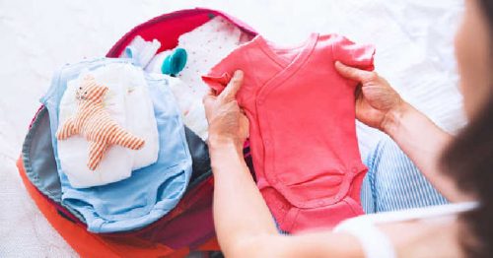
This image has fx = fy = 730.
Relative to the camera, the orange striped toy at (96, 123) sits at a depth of 4.4 ft.
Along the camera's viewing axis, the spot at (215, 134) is 4.4 ft out.
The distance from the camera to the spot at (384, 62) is 5.7 ft.
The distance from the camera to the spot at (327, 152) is 4.7 ft.
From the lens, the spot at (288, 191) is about 4.6 ft away.
